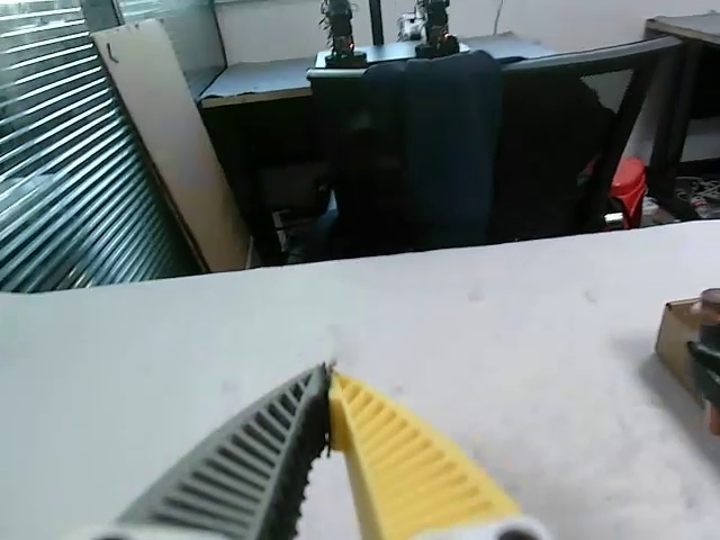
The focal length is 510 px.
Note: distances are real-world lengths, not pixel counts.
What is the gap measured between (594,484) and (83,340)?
470mm

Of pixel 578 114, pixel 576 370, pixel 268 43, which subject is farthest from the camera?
pixel 268 43

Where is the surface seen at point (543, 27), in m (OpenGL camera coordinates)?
(0.823, 1.100, -2.307)

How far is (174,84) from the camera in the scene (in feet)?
5.542

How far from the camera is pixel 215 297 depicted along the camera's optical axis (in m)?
0.548

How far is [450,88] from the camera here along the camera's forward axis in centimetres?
62.9

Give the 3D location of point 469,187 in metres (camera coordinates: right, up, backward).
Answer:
(0.145, 0.112, -0.683)

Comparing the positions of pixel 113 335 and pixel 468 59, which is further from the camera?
pixel 468 59

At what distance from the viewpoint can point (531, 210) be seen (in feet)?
2.968

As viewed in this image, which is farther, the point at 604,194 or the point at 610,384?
the point at 604,194

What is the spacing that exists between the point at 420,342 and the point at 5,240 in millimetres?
760

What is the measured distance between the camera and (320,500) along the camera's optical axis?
325 millimetres

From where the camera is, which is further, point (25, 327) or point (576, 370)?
point (25, 327)

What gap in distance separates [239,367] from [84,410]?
5.03 inches

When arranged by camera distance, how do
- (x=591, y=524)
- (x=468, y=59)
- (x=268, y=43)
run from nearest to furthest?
1. (x=591, y=524)
2. (x=468, y=59)
3. (x=268, y=43)

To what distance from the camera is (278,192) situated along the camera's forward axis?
7.002ft

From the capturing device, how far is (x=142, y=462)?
366 millimetres

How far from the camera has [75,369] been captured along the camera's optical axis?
0.470 metres

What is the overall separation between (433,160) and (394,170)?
0.089 meters

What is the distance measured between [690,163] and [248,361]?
265.0cm

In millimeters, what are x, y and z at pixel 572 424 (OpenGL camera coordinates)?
(144, -106, -351)

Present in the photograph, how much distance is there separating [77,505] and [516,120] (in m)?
0.673

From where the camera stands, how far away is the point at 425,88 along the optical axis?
2.084ft
